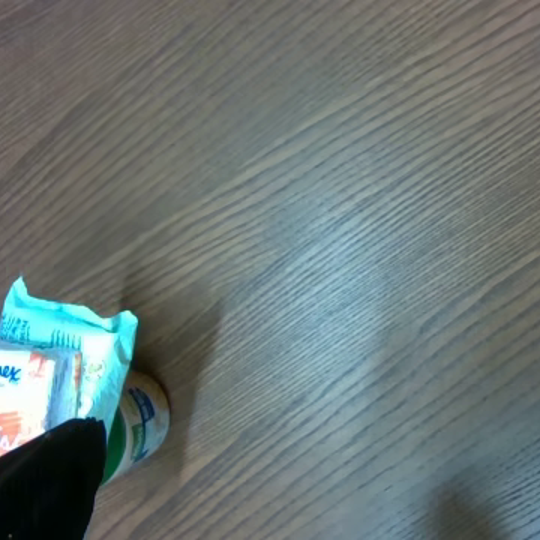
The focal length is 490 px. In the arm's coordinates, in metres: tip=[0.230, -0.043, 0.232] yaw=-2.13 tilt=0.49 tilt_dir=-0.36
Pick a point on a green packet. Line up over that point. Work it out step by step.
Green packet: pixel (44, 323)
Spot straight below the gripper: (378, 337)
Error right in the image ≈ -0.170 m
Error up in the image ≈ 0.014 m
Image right, in the arm's axes = (cos(yaw), sin(yaw)) = (cos(-2.13), sin(-2.13)) = (-0.531, -0.848)
Image up, in the arm's axes = (-sin(yaw), cos(yaw)) = (0.848, -0.531)
Move = error right × image right + error up × image up = -0.170 × (-0.531, -0.848) + 0.014 × (0.848, -0.531) = (0.102, 0.137) m
New position = tip + move = (0.230, -0.043) + (0.102, 0.137) = (0.332, 0.094) m
Distance to move = √(0.102² + 0.137²) = 0.171 m
Lined up before moving (within 0.02 m)? 0.171 ≥ 0.02, so no
